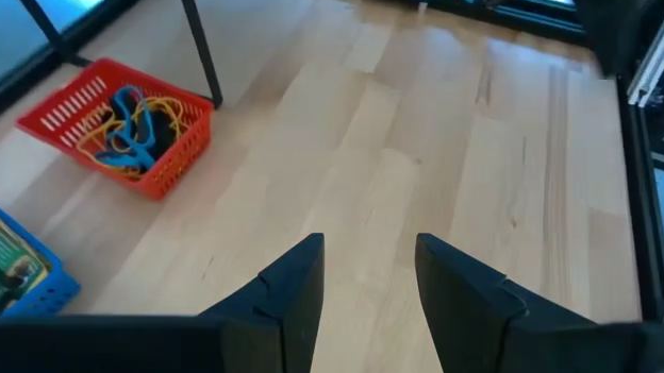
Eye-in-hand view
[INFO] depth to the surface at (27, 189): 35.5 centimetres.
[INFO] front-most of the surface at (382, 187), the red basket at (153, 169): The red basket at (153, 169).
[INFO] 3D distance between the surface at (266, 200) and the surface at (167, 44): 29.4 centimetres.
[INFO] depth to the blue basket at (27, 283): 26.8 centimetres.
